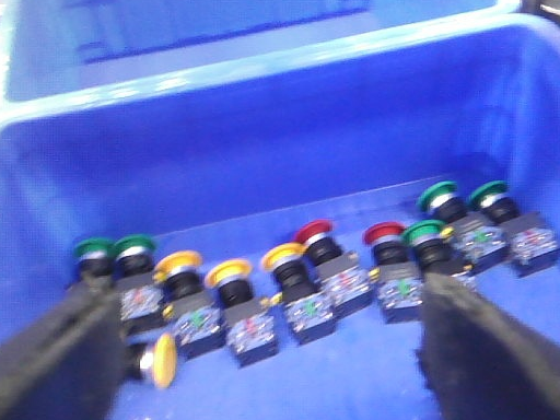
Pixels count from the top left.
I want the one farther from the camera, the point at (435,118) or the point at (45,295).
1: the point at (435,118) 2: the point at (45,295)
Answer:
1: the point at (435,118)
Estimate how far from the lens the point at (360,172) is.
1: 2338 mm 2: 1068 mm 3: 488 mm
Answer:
3: 488 mm
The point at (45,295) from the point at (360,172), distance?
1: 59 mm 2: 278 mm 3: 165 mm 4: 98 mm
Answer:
2: 278 mm
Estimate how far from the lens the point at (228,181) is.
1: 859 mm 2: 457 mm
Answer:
2: 457 mm
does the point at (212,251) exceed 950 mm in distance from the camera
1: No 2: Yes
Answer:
1: No
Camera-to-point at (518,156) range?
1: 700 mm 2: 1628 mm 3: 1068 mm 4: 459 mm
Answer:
4: 459 mm
